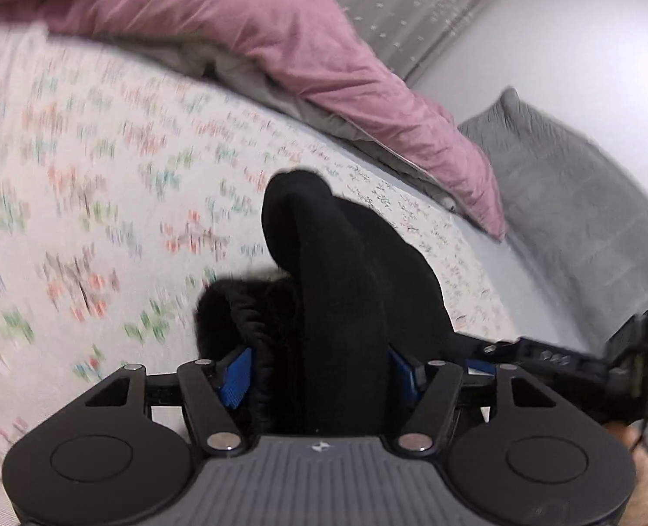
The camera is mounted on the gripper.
What's the distance from my viewpoint to the point at 160,192? Tell me briefly.
25.9 centimetres.

What's the distance from my viewpoint to the point at 166,512? Tell me briefly.
3.6 centimetres.

What's the distance from my viewpoint to the point at 315,121? Tell me briefly.
62.6 centimetres.

What's the distance from my viewpoint to the point at 534,83? Tell me briefly.
136.5 centimetres.

What's the distance from my viewpoint to the point at 403,136? Tell me briefly.
72.6 centimetres.

What's the distance from my viewpoint to the point at 145,67? Tell me briefly.
40.4 centimetres.

Where along the depth axis is the point at 372,18, counting from the camera? Tell me briefly.
190.6 centimetres or so.

Length of the straight line joining the point at 160,192 and the point at 315,121? Answer in a sentence.
My estimate is 45.3 centimetres.

